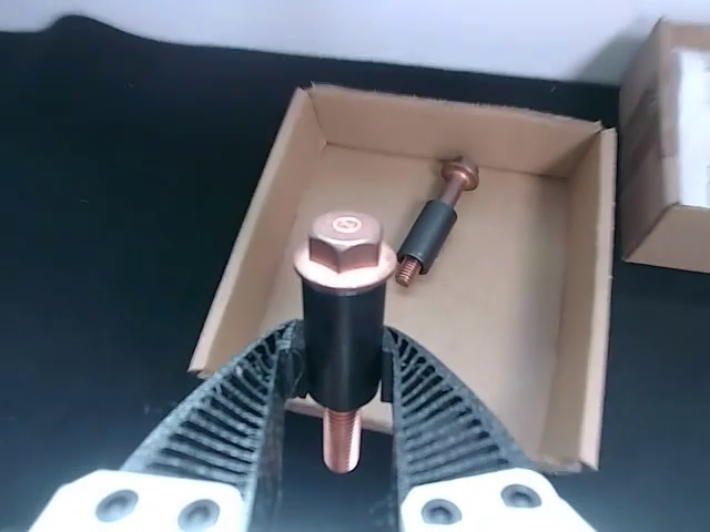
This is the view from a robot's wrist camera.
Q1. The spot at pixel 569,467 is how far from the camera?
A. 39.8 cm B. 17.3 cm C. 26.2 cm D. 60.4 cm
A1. B.

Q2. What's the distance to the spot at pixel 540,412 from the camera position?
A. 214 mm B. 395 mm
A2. A.

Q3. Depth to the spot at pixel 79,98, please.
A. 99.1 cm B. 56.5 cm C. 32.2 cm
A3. C.

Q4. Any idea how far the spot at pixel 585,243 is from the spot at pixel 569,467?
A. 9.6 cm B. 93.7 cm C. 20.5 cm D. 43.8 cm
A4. A.

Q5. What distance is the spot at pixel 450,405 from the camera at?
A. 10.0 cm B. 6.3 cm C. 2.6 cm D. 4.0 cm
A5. A.

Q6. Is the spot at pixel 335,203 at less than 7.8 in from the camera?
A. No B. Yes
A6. A.

